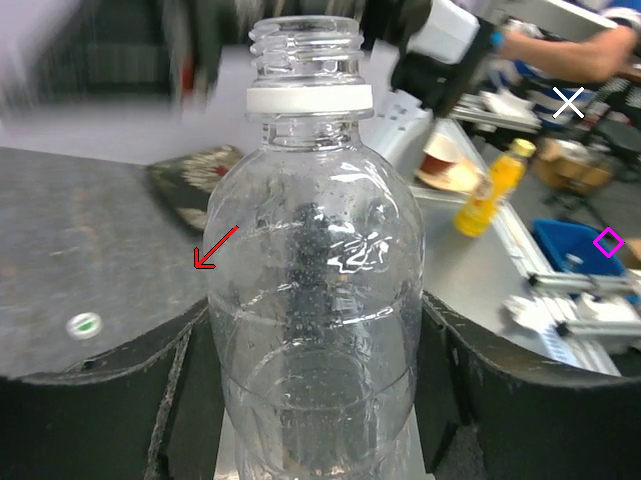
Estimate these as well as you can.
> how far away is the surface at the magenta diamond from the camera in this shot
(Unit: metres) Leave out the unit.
2.50
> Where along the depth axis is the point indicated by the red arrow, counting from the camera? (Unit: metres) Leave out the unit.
0.61
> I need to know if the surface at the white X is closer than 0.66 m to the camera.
no
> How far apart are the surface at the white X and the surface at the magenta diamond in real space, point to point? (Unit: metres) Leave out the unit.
1.58
